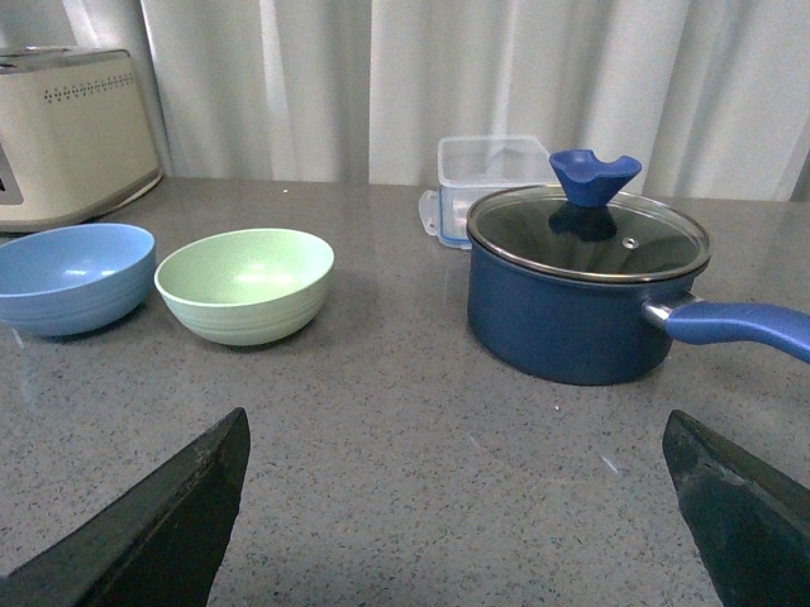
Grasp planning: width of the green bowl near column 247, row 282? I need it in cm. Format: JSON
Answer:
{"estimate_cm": 12.1}
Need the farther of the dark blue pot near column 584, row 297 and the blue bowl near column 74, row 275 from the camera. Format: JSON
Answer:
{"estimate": "blue bowl"}
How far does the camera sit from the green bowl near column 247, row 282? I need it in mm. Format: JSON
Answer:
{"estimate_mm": 433}
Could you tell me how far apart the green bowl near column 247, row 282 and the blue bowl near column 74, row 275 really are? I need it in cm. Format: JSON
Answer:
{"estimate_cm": 15.8}
